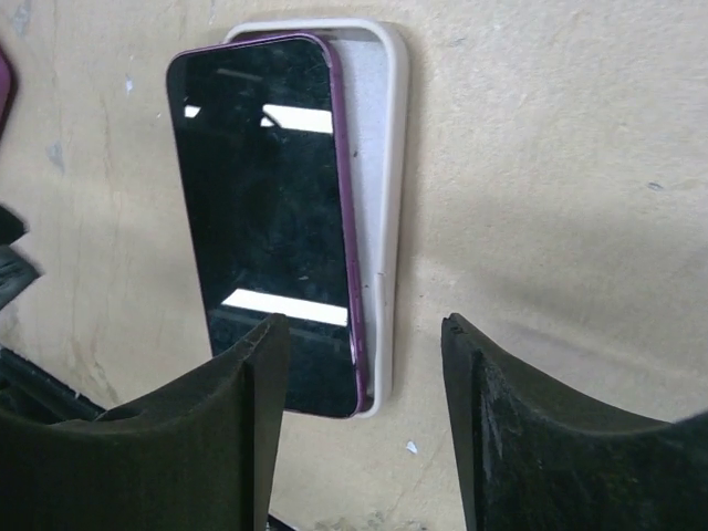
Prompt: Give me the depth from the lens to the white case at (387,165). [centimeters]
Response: 16.7

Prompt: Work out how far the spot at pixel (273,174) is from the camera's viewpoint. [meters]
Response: 0.179

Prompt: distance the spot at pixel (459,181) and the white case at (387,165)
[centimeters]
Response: 2.6

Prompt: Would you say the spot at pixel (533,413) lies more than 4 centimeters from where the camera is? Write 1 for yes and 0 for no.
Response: 1

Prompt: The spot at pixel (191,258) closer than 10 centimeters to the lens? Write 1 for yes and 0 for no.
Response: 0

